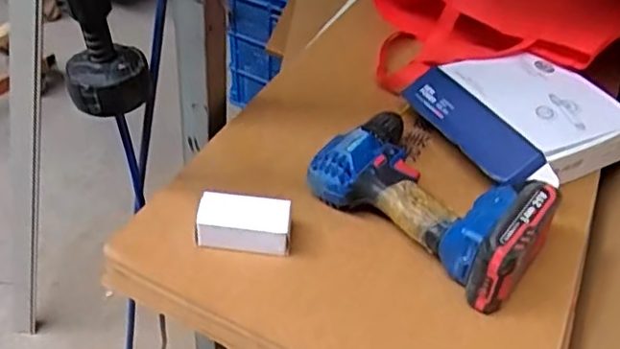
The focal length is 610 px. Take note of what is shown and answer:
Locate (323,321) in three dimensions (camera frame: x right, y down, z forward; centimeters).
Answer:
(1.2, 12.6, 52.8)

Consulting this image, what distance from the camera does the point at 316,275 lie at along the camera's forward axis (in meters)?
0.566

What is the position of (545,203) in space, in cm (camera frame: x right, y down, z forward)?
(20.9, 2.6, 54.6)

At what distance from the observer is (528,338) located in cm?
53.1

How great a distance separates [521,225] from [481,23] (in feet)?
1.308

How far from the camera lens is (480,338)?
0.530 m

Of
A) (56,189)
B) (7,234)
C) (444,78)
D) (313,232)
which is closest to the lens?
(313,232)

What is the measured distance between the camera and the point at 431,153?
702 mm

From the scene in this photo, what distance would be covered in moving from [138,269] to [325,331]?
0.180 metres

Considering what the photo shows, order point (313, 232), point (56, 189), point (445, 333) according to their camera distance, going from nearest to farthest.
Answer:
1. point (445, 333)
2. point (313, 232)
3. point (56, 189)

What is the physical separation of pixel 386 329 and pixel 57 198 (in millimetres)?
1591

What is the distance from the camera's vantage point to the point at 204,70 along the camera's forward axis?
674 millimetres

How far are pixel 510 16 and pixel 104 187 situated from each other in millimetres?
1465

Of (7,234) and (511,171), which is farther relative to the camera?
(7,234)

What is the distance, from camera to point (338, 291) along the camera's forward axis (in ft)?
1.817

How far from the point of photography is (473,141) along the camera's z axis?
2.153 ft

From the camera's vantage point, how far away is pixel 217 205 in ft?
1.869

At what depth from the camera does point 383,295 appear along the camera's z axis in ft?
1.830

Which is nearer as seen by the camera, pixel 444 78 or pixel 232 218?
pixel 232 218

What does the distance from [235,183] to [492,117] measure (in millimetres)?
288

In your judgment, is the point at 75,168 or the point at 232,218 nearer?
the point at 232,218

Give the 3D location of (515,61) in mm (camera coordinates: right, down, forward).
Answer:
(255, -140, 760)

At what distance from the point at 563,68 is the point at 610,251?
0.248m
